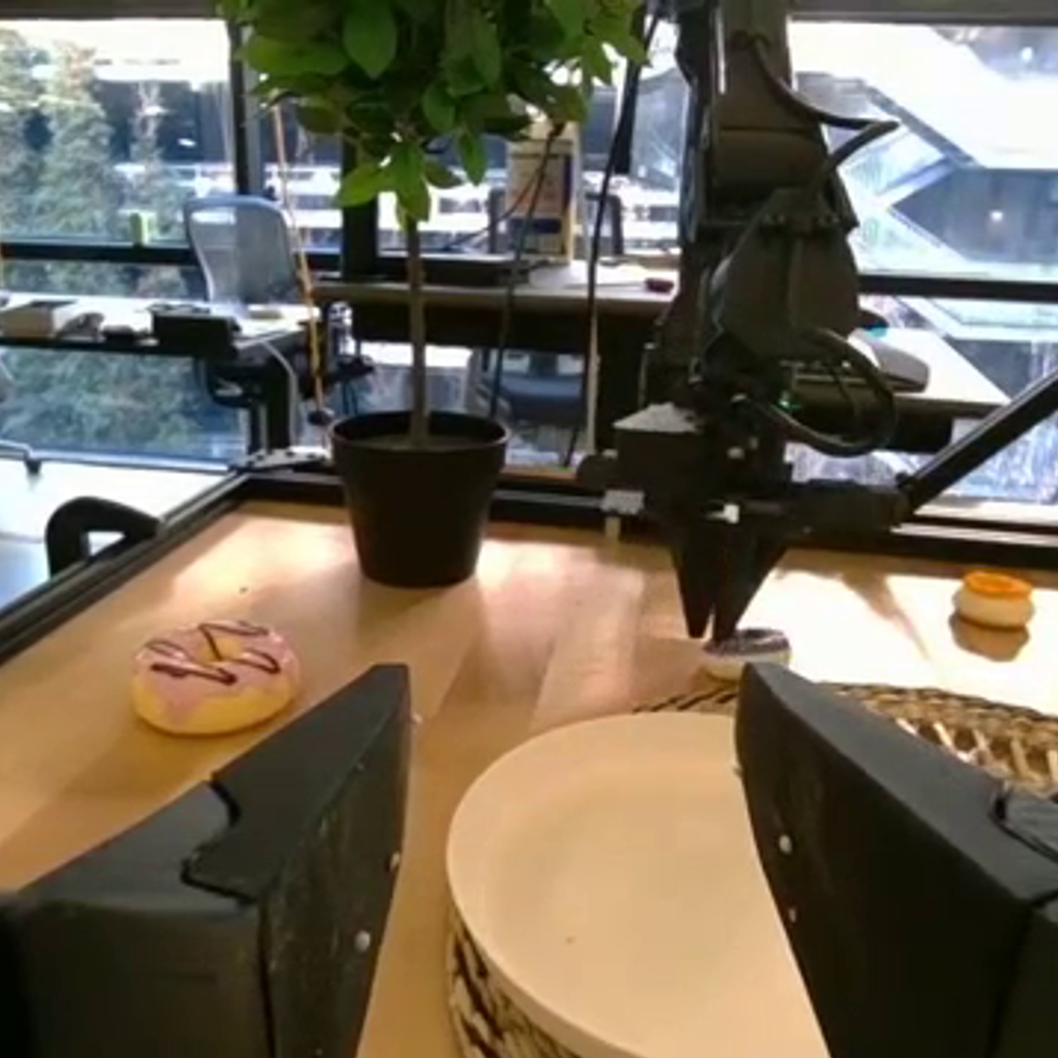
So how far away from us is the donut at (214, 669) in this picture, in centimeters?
approx. 43.8 centimeters
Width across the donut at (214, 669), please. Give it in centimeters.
approx. 7.4 centimeters
